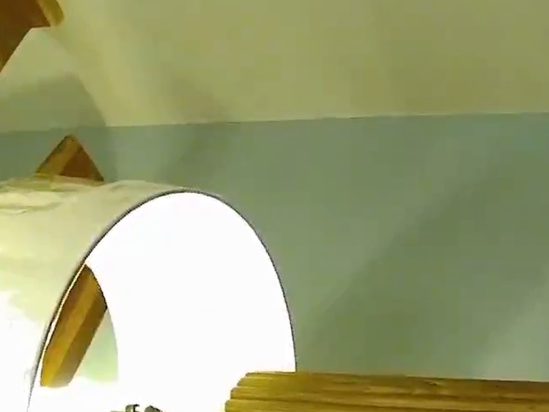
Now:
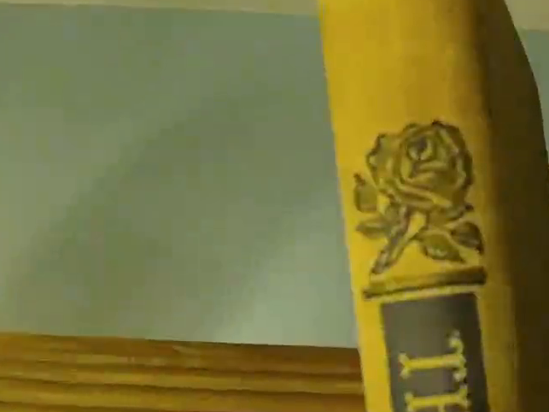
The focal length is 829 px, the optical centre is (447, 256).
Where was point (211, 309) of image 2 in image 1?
[461, 362]
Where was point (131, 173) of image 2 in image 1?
[396, 253]
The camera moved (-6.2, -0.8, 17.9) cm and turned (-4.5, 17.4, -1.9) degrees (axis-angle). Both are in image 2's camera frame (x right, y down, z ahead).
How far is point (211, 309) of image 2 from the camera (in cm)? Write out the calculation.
Same point in image 1: (461, 362)
Lens distortion: small
Without the rotation = (461, 362) rotated by (4.5, -17.4, 1.9) degrees = (201, 295)
Parallax in y = 295 − 309 = -14 px
Pixels from centre = 295 − 256 = 39 px
Depth = (focal length × move down − pixels from centre × move ahead) / parallax = (829 × (-0.8) − 39 × 17.9) / (-14) = (-663.2 − 698.1) / (-14) = -1361.3 / (-14) = 97.2 cm
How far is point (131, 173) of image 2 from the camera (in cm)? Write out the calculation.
Same point in image 1: (396, 253)
Lens distortion: small
Without the rotation = (396, 253) rotated by (4.5, -17.4, 1.9) degrees = (131, 179)
Parallax in y = 179 − 173 = 6 px, too small to triangulate
Depth by eye ≈ 109.2 cm
